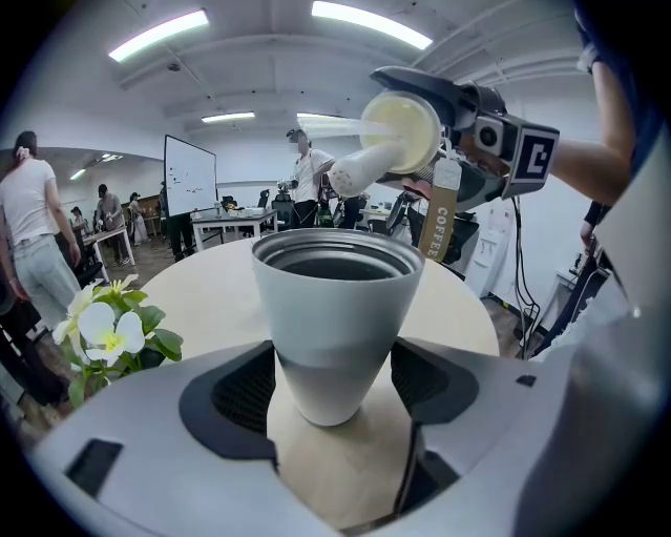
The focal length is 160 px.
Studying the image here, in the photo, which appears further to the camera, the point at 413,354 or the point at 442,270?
the point at 442,270

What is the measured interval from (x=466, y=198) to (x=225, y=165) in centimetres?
522.5

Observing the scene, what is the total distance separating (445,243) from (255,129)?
527.6cm

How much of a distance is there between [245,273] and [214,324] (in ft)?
0.698

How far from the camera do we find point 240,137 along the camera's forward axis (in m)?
3.099

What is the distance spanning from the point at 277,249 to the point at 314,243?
0.91 inches

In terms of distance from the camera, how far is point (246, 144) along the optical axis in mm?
3246

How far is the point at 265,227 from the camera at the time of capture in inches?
112.86

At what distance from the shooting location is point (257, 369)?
0.061 metres

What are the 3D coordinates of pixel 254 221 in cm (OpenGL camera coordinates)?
(-80.4, 47.0, -143.3)

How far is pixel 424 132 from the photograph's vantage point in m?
0.112

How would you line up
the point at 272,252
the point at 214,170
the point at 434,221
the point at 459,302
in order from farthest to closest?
the point at 214,170
the point at 459,302
the point at 434,221
the point at 272,252

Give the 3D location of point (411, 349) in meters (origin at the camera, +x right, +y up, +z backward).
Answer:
(0.035, -0.038, -0.065)

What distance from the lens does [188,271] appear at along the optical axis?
392 mm

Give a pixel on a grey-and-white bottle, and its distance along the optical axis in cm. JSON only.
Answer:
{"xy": [333, 314], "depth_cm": 5.1}

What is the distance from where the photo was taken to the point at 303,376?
0.232 feet

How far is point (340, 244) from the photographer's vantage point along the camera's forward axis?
99mm

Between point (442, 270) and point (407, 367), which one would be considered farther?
point (442, 270)

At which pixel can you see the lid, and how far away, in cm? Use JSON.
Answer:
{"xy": [398, 129], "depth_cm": 12.2}
